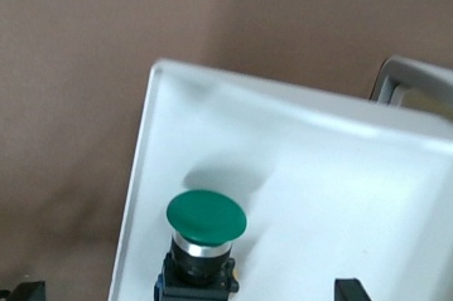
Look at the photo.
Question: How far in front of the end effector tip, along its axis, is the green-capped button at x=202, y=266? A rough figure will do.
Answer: 6 centimetres

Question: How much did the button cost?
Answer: I can't tell the button's price from the photo.

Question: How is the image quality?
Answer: Slightly blurry and low resolution

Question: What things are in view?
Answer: A green push button, a white tray, a grey handle-like piece, dark gripper tips and a brown surface

